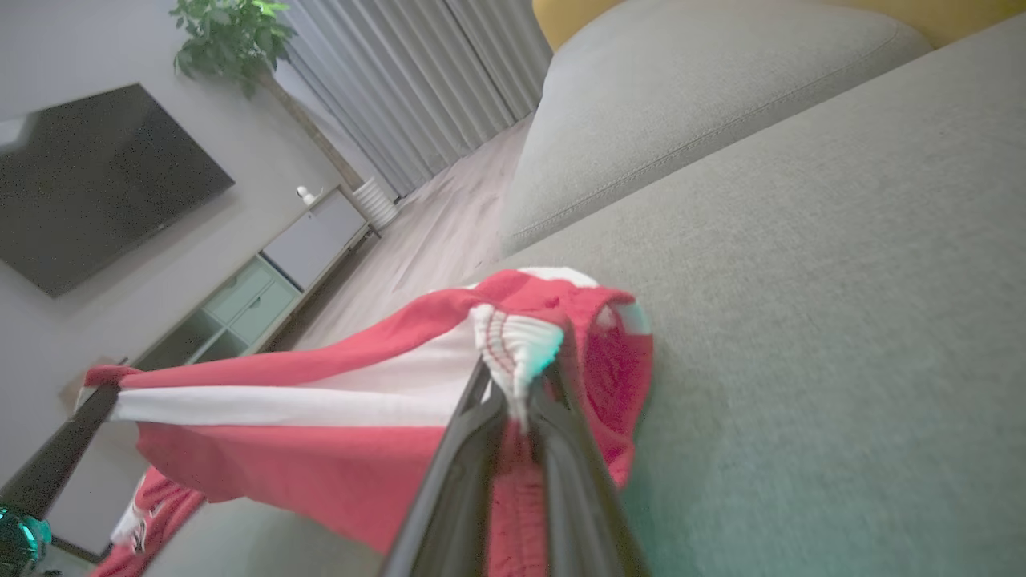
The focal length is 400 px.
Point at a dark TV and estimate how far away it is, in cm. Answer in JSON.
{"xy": [108, 171], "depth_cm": 189.3}
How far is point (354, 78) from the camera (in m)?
3.408
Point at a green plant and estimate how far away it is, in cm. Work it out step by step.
Location: (233, 49)
Edges: (180, 48), (284, 48)
Size in pixels = 284 - 180 = 104 px
Actual size: about 63.5 cm
Distance = focal length * actual size / size in pixels = 400 * 63.5 / 104 = 244.2 cm
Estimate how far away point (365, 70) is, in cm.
335.3
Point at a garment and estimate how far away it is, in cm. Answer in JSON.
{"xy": [300, 429], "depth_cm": 18.9}
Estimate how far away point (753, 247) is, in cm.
20.3
